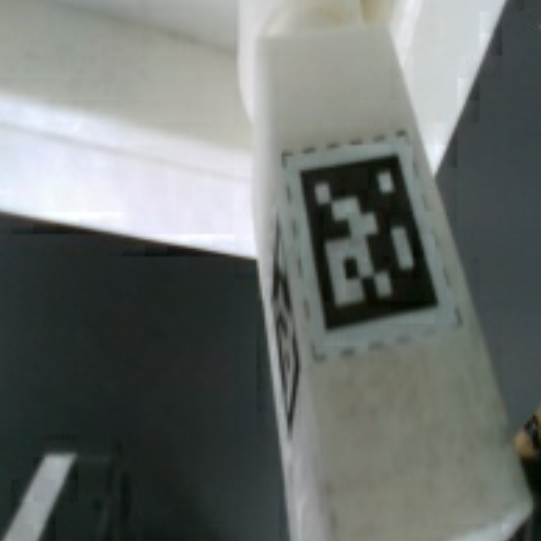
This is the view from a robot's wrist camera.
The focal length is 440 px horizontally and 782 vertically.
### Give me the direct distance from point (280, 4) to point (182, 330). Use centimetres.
13 cm

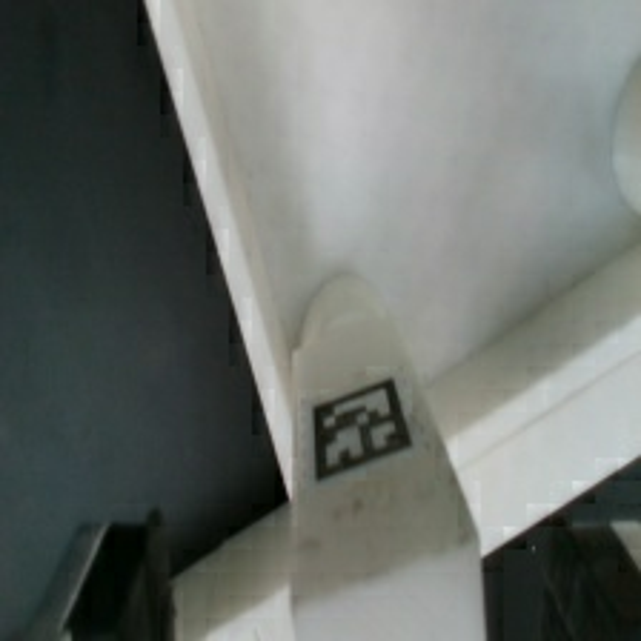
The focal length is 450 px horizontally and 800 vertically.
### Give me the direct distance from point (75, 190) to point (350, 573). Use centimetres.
13 cm

